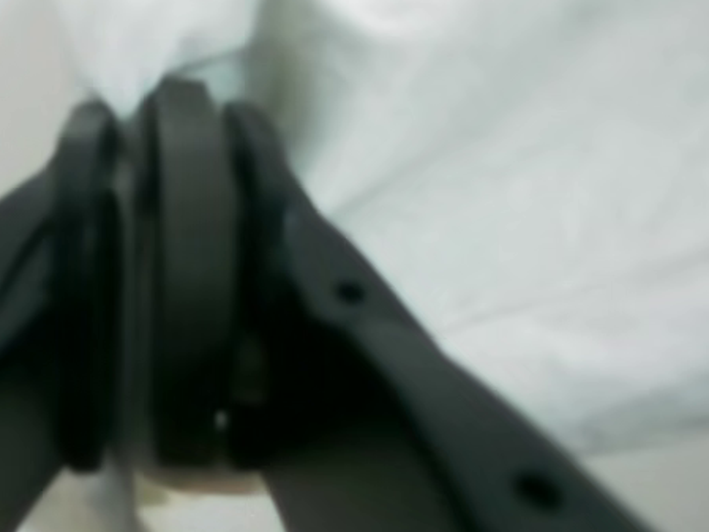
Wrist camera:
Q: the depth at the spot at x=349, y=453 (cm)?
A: ~8cm.
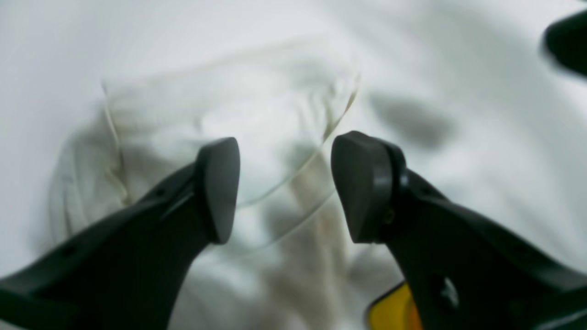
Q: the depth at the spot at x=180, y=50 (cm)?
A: ~19cm.
